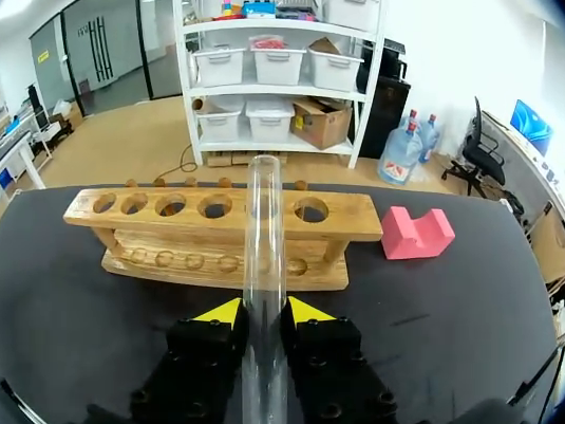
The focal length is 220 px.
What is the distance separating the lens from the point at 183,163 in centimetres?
156.8

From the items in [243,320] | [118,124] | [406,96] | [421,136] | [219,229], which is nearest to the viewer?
[243,320]

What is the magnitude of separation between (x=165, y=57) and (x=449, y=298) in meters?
3.479

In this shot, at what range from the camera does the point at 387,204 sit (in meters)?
0.272

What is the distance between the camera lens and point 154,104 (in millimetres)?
2486

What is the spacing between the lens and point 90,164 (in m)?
1.561

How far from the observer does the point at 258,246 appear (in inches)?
4.24

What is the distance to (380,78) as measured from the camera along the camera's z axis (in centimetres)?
123.3

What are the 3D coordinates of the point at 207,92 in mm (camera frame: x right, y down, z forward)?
(-434, -713, 1135)

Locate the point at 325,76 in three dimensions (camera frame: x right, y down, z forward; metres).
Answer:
(0.256, -0.777, 1.099)

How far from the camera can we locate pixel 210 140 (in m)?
1.424

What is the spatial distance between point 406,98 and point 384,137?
376 mm

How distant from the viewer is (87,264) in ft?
0.569

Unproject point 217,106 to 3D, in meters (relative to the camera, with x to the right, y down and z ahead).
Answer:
(-0.426, -0.707, 1.323)

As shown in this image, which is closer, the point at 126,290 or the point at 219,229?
the point at 219,229

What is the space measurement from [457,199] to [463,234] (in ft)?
0.286

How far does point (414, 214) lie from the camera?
265 millimetres

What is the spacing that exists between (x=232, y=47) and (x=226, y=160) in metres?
0.805

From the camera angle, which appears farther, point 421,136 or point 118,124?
point 118,124

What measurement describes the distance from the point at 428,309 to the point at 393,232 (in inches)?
3.57

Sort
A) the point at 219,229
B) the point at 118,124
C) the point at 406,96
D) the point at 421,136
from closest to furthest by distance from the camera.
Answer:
the point at 219,229
the point at 406,96
the point at 421,136
the point at 118,124

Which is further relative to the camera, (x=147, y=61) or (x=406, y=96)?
(x=147, y=61)

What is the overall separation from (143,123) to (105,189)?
104.10 inches
